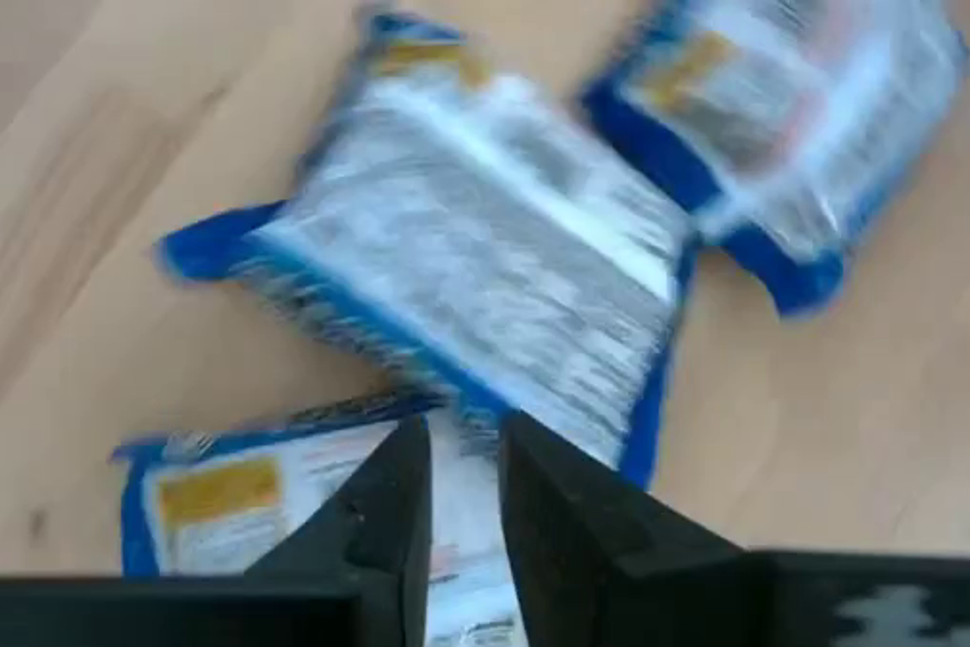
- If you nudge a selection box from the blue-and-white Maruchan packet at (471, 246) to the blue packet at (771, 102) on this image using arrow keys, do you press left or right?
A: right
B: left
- A
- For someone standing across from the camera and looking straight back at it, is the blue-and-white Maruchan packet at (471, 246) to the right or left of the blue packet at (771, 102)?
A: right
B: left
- A
